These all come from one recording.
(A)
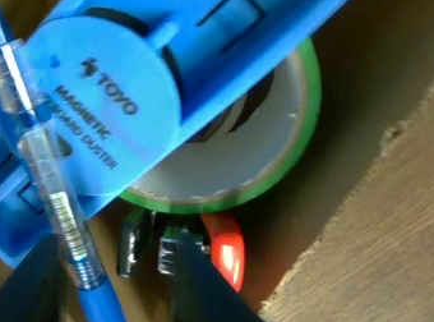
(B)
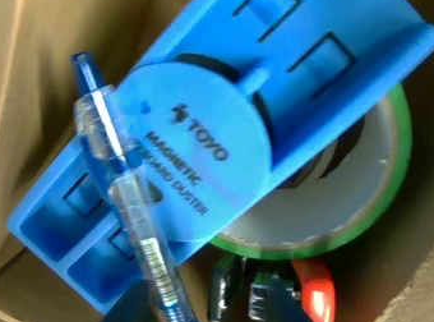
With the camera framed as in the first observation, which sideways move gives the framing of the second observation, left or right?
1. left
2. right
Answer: 1
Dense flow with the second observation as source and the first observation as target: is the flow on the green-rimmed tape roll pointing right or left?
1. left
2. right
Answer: 1
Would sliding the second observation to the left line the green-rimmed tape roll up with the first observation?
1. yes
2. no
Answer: 1
